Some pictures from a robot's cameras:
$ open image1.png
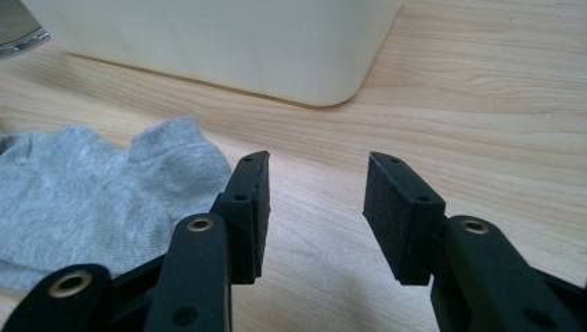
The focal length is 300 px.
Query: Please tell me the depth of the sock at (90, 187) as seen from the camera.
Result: 6.1 in
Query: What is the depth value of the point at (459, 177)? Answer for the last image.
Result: 5.9 in
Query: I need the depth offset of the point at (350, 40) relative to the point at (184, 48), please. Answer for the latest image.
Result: -1.8 in
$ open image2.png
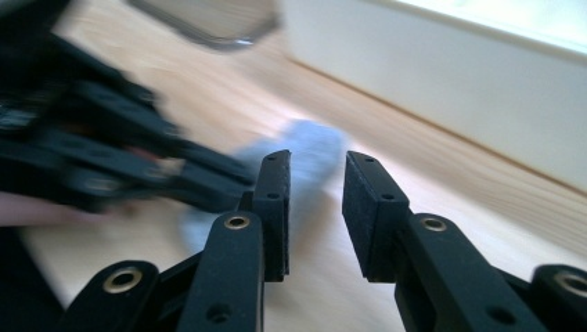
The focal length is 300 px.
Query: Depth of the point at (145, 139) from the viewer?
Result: 5.8 in
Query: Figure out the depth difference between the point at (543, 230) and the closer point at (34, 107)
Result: 1.5 in
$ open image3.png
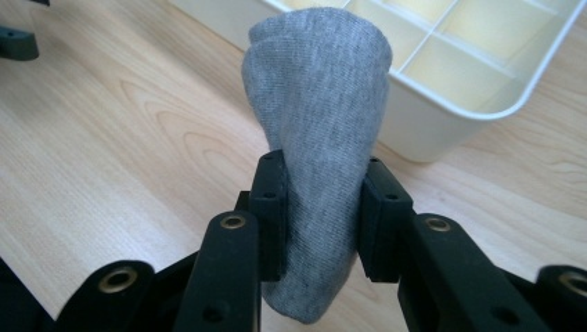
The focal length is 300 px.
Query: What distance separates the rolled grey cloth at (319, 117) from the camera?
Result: 3.3 in
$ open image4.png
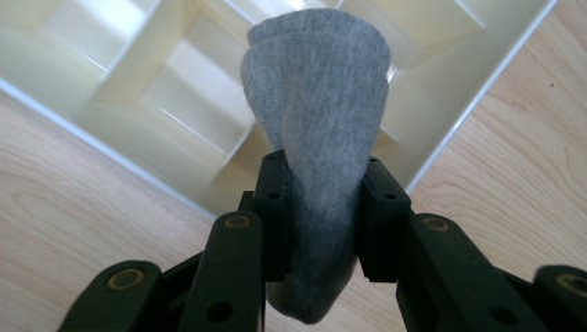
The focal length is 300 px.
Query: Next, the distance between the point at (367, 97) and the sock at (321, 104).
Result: 0.5 in
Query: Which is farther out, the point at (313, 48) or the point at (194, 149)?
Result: the point at (194, 149)
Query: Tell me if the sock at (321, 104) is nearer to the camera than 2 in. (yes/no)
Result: no
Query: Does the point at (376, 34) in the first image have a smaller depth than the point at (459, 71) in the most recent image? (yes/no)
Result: no
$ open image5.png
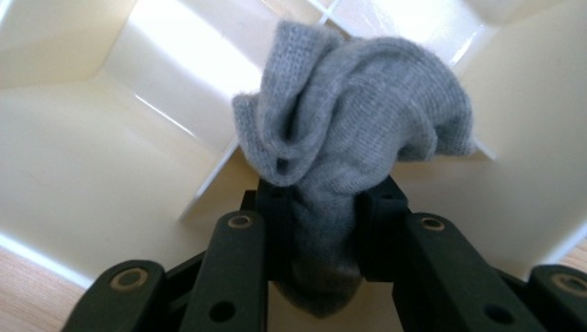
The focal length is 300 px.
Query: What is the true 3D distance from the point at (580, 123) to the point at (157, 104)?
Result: 5.1 in
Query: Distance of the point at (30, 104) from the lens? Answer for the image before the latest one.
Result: 3.5 in
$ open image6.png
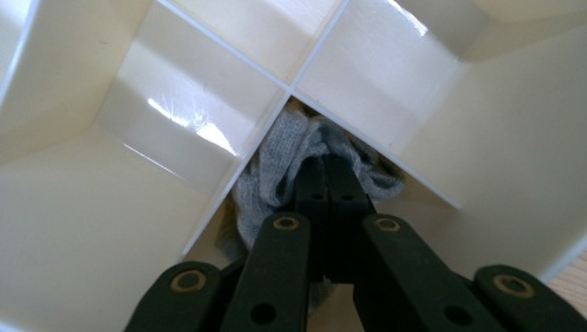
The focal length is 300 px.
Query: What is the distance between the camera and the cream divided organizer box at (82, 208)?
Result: 3.7 in
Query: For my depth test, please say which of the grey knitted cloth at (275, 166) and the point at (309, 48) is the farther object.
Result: the point at (309, 48)
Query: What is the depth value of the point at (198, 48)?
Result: 4.5 in
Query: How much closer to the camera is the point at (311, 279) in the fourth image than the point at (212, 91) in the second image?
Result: 6.1 in
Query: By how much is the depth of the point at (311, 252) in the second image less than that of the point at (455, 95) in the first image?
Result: 1.3 in
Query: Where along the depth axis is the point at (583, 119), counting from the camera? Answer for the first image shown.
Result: 6.6 in
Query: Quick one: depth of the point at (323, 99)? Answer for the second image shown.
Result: 9.0 in
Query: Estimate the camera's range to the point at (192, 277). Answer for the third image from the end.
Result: 2.6 in
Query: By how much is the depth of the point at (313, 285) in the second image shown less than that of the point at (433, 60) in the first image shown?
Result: 2.7 in
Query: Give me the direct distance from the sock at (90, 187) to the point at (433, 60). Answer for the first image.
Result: 9.2 in
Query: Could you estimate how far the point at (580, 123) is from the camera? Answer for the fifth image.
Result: 2.6 in
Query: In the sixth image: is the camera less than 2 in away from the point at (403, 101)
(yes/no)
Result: no
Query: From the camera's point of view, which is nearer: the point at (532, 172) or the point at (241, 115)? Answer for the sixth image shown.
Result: the point at (532, 172)
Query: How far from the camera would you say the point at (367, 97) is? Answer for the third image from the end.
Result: 3.4 in
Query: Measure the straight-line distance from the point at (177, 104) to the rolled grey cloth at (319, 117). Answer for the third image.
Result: 7.2 in
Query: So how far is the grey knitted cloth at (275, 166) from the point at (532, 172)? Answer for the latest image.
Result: 2.6 in
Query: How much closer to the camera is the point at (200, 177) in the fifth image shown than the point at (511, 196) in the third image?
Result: 4.2 in
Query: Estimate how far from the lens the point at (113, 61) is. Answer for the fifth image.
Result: 4.5 in
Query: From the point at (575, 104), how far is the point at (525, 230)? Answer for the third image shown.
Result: 4.5 in
